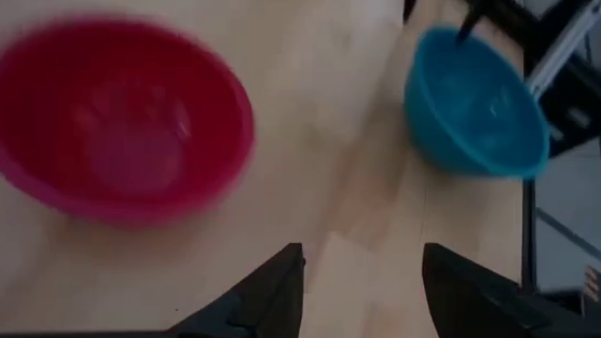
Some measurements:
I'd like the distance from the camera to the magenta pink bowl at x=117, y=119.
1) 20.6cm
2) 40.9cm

1

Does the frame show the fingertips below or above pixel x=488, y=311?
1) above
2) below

1

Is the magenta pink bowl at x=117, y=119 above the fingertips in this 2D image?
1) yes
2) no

1

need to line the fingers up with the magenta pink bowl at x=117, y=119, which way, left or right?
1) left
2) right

1

